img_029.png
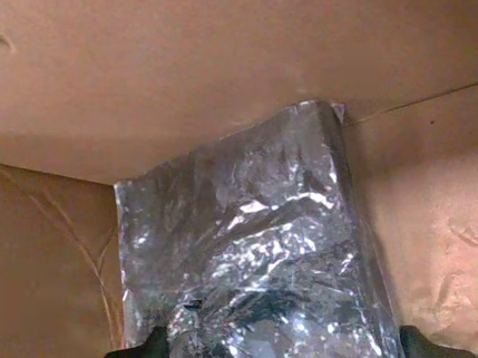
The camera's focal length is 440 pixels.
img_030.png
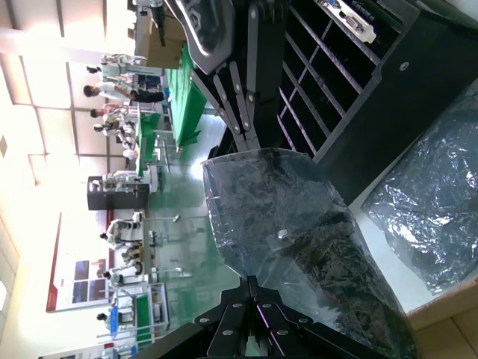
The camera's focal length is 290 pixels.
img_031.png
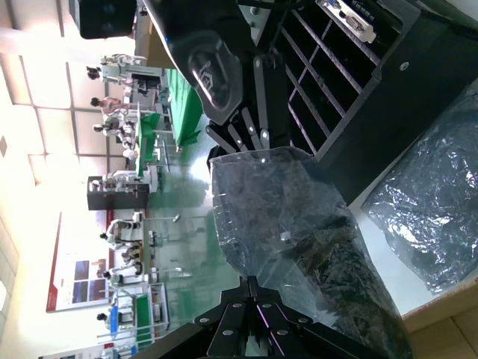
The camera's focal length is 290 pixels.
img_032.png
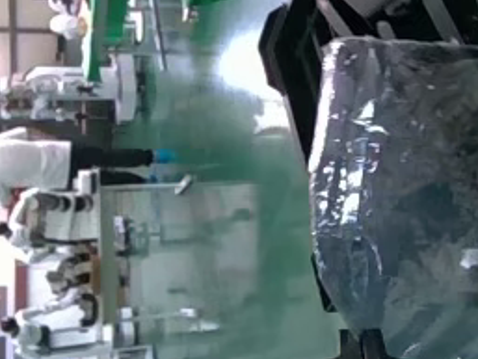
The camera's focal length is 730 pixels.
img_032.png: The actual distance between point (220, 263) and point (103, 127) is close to 334.3 centimeters.
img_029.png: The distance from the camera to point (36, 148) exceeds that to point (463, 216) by 5.4 centimeters.
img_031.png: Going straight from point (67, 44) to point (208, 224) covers 457.5 centimeters.
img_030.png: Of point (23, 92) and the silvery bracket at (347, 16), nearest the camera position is the silvery bracket at (347, 16).
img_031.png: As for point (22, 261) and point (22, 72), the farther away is point (22, 261).
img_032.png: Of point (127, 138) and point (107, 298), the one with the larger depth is point (127, 138).
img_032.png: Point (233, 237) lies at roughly 459.0 centimeters from the camera.
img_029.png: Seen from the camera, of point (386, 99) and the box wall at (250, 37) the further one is point (386, 99).
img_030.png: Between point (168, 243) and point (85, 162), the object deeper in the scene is point (85, 162).
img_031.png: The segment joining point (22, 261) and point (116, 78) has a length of 551.7 centimeters.
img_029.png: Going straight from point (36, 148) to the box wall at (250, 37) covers 14.0 centimeters.
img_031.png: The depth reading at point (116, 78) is 527.7 centimeters.
